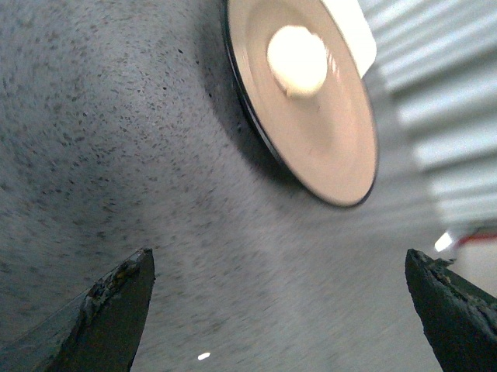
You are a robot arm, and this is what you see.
In which direction and by how much should the end effector translate sideways to align with the bun near [297, 61], in inches? 1.2 to the right
how far is the plate near [330, 148] off the gripper centerline, left or right, in inches? 3.0 to the right
How far forward along the approach axis does the bun near [297, 61] sit relative to the gripper's fingertips, in inches? Number only. 7.5
In the tool frame, what's the up-or-down component of the offset to the bun near [297, 61] from the tool axis, in inches? 1.4 up
Checking: how far is the plate near [330, 148] from my camera right now, in inches? Number only. 12.6
